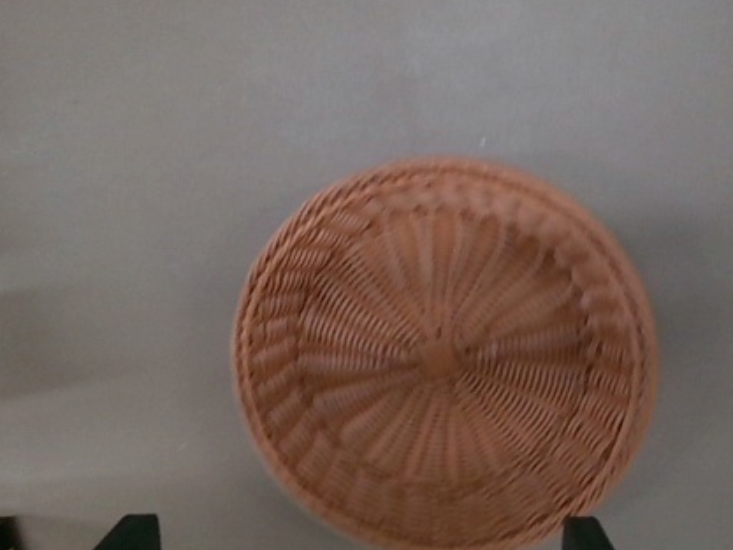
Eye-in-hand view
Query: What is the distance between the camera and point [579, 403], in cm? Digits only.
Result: 49.1
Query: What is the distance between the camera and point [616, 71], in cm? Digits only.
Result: 46.1
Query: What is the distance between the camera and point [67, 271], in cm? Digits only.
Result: 55.9
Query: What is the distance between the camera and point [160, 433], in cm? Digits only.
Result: 57.3
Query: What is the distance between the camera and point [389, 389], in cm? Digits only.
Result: 51.9
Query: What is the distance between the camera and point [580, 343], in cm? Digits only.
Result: 48.4
